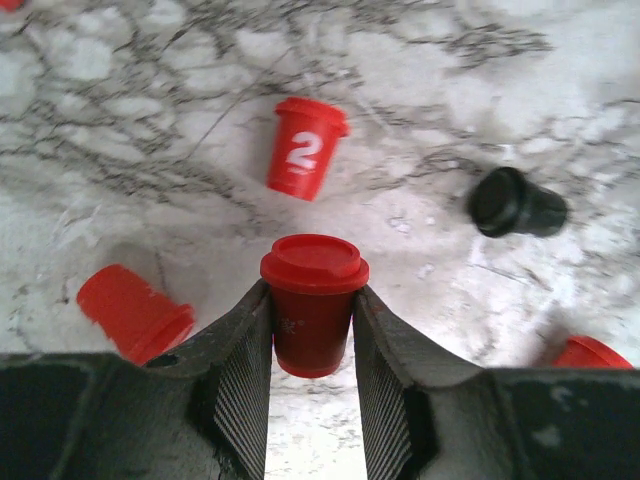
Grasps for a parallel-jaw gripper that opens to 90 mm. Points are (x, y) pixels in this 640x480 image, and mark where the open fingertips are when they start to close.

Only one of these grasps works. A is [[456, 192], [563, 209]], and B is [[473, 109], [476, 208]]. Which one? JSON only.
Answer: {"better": "A", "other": "finger_hits_object"}

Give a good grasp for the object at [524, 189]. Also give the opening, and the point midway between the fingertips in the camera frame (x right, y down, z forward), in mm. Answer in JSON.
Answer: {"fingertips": [[508, 158], [511, 256]], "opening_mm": 54, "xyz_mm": [103, -19, 211]}

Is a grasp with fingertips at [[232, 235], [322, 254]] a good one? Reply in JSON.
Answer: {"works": false, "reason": "misses"}

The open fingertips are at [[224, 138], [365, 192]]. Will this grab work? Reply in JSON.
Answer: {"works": true}

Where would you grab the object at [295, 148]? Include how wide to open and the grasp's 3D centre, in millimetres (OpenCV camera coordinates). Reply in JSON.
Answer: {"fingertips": [[243, 129], [345, 182]], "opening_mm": 56, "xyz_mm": [-12, -42, 192]}

